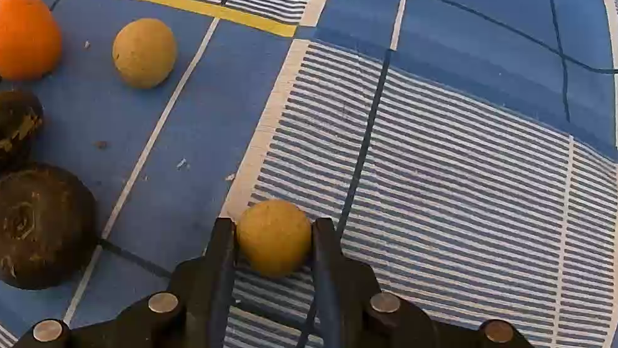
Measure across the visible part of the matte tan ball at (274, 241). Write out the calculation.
Actual size ≈ 2.5 cm
Edges: (274, 198), (274, 278)
Size in pixels = 278 − 198 = 80 px
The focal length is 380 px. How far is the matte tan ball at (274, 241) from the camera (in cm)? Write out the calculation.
Distance from the camera = focal length × actual size / size in pixels = 380 × 2.5 / 80 = 11.9 cm
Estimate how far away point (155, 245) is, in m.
0.124
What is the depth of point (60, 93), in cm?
15.2
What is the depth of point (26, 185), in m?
0.109
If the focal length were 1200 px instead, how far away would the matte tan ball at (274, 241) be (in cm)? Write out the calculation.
Distance from the camera = focal length × actual size / size in pixels = 1200 × 2.5 / 80 = 37.5 cm
